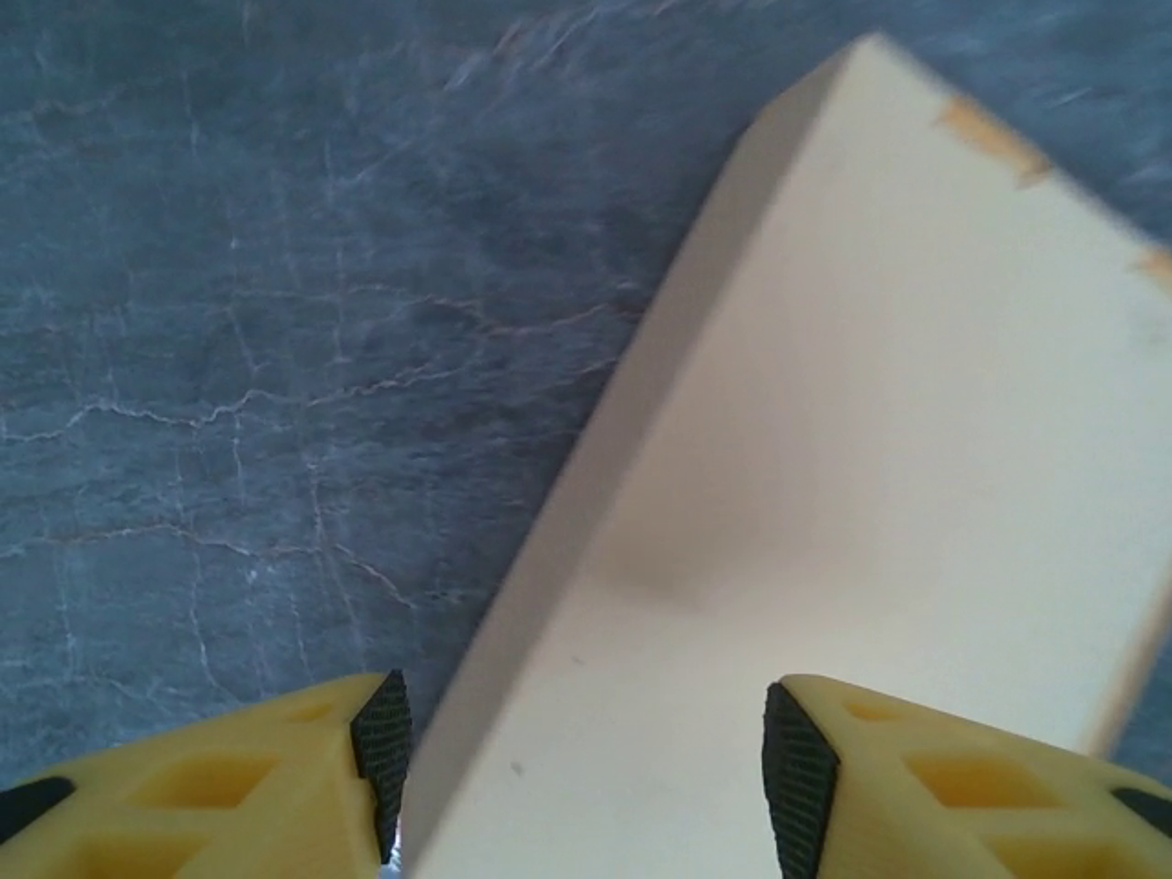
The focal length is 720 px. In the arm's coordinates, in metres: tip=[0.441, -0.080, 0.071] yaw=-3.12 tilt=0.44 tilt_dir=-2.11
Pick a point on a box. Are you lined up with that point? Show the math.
Box: pixel (861, 495)
Going straight down, the gripper lands at: (561, 661)
Error right in the picture ~ 0.050 m
Error up in the picture ~ 0.023 m
Picture right, in the arm's axes = (cos(yaw), sin(yaw)) = (cos(-3.12), sin(-3.12)) = (-1.000, -0.022)
Picture up, in the arm's axes = (-sin(yaw), cos(yaw)) = (0.022, -1.000)
Move = error right * picture right + error up * picture up = 0.050 * (-1.000, -0.022) + 0.023 * (0.022, -1.000) = (-0.049, -0.024) m
Target = tip + move = (0.441, -0.080) + (-0.049, -0.024) = (0.392, -0.104) m
Length of the move = sqrt((-0.049)**2 + (-0.024)**2) = 0.055 m
Lined up (within 0.02 m)? 0.055 >= 0.02, so no
